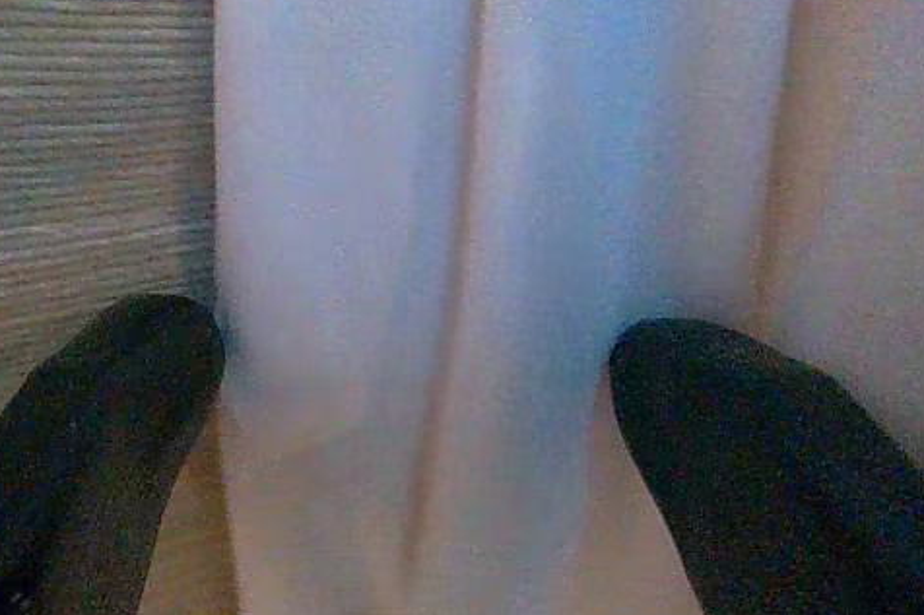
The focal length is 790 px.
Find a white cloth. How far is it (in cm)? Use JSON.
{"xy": [503, 18], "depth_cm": 8.3}
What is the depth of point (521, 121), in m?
0.086
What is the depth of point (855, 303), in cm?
8.4
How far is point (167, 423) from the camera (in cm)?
8.8
